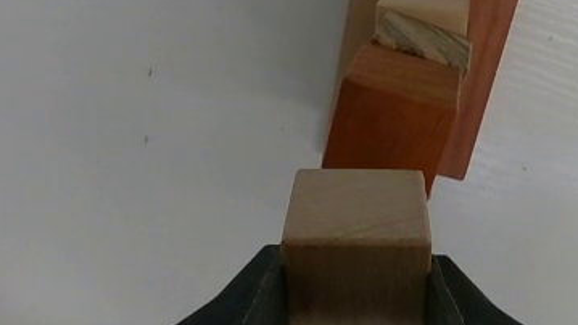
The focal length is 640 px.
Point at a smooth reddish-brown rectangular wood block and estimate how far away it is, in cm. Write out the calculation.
Location: (395, 111)
Endpoints: (338, 103), (449, 129)
Size in pixels = sqrt((449 - 338)**2 + (129 - 103)**2) = 114 px
True size ~ 3.0 cm
Distance from the camera = focal length * true size / size in pixels = 640 * 3.0 / 114 = 16.8 cm
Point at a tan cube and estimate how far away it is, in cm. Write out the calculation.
Location: (356, 232)
Endpoints: (282, 259), (430, 259)
Size in pixels = 430 - 282 = 148 px
True size ~ 3.0 cm
Distance from the camera = focal length * true size / size in pixels = 640 * 3.0 / 148 = 13.0 cm
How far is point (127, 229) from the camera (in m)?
0.330
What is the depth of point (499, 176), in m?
0.278
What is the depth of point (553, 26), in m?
0.243
